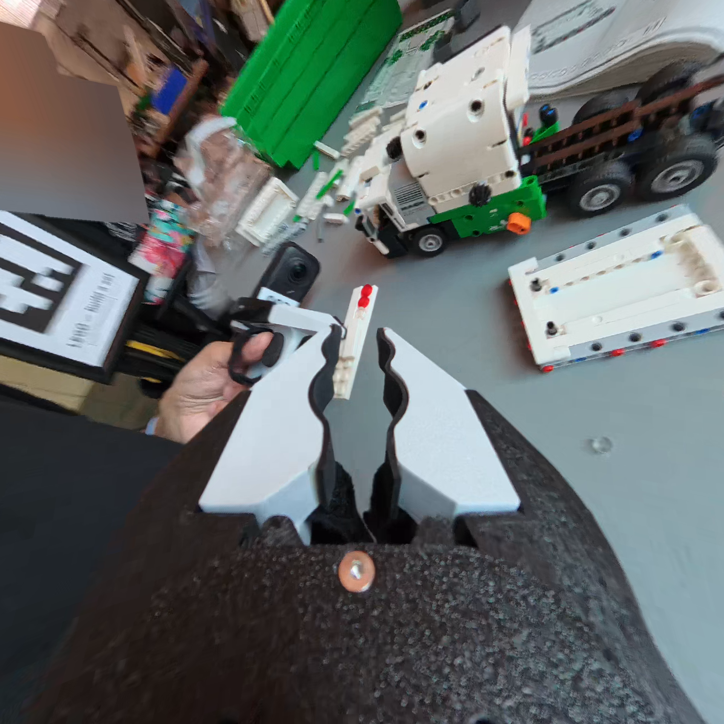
**The spot at (x=155, y=358) is how far from the camera?**
81.6 cm.

**The spot at (x=42, y=549) is how far from the camera?**
17.0 cm.

**The spot at (x=556, y=368) is how far from the camera?**
17.7 cm.

**The spot at (x=238, y=16) is how far from the camera?**
99.1 cm.

**The spot at (x=26, y=611) is how far from the camera?**
15.1 cm.

